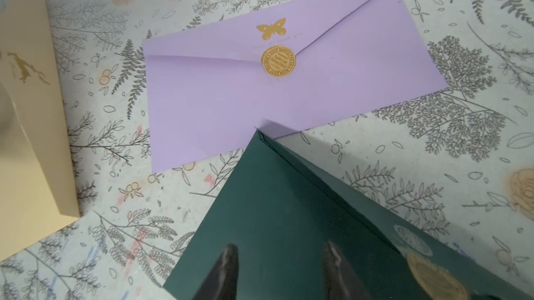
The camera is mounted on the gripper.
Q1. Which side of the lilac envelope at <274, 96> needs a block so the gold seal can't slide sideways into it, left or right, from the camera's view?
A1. Right.

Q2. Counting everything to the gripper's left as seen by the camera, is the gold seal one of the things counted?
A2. No.

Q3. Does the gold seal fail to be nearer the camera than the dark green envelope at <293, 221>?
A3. No.

